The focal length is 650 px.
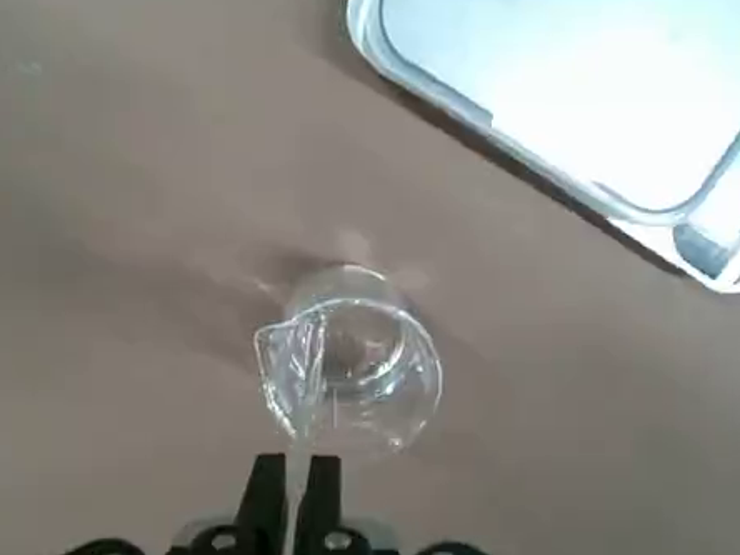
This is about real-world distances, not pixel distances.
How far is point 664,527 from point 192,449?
22.8 cm

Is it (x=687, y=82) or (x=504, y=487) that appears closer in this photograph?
(x=687, y=82)

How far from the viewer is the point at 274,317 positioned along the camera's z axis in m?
0.282

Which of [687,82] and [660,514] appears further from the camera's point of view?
[660,514]

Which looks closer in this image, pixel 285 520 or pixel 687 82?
pixel 285 520

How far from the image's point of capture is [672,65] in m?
0.236

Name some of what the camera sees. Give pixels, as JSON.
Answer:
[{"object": "thin clear rod", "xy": [295, 469]}]

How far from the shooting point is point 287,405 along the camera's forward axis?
0.760ft

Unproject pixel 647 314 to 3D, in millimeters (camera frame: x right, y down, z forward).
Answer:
(123, 16, 293)

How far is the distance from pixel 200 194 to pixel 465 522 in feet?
0.641

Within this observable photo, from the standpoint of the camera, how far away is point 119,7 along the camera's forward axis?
0.252 m

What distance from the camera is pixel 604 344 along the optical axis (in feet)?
0.967

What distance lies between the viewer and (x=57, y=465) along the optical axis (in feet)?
0.953

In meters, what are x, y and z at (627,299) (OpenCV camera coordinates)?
(0.113, 0.010, 0.291)

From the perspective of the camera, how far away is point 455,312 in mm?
287

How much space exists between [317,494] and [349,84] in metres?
0.183

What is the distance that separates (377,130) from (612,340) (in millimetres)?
140

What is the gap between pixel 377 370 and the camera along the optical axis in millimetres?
274
